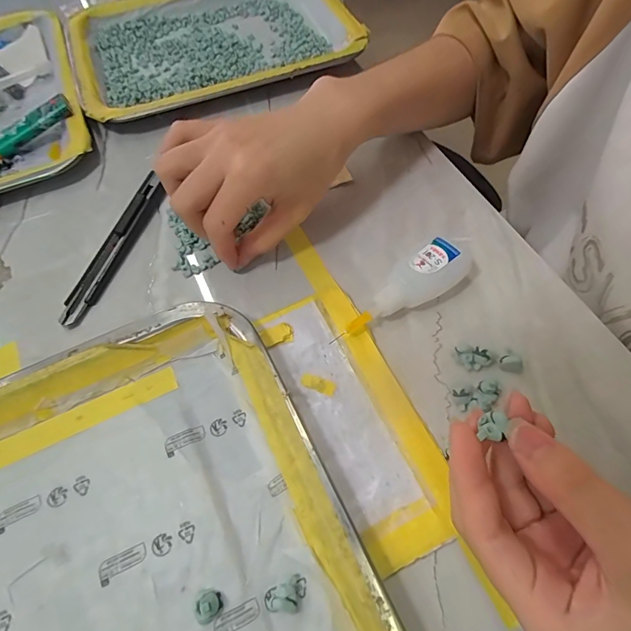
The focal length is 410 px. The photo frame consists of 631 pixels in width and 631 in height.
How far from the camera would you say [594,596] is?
13.6 centimetres

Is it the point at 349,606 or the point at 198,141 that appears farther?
the point at 198,141

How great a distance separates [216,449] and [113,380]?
75mm

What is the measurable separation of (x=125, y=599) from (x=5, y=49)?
1.767 feet

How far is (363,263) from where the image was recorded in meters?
0.281

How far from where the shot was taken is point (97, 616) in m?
0.184

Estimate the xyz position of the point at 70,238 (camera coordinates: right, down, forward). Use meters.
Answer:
(-0.183, -0.058, 0.303)

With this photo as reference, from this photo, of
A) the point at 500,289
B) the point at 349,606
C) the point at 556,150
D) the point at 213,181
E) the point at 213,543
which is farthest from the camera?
the point at 556,150

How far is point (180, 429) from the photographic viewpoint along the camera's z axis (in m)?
0.224

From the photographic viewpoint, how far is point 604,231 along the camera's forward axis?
0.832 ft

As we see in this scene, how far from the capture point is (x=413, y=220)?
299 millimetres

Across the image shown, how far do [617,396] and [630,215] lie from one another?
10.5 cm

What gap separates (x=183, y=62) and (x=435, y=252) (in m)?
0.332

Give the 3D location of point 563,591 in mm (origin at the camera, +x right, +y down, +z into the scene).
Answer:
(86, 95, 140)

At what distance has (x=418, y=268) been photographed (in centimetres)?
25.2

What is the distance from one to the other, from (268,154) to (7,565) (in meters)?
0.242

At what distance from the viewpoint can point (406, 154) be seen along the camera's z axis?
331 mm

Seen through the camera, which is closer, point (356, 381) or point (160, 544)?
point (160, 544)

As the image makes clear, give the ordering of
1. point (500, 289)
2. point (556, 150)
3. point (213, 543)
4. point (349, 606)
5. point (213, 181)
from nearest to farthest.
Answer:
1. point (349, 606)
2. point (213, 543)
3. point (213, 181)
4. point (500, 289)
5. point (556, 150)

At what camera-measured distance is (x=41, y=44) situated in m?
0.439

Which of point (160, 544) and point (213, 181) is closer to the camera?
point (160, 544)

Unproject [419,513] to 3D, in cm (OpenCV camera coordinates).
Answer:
(5.2, 9.8, 20.2)

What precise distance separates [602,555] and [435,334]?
0.137 meters
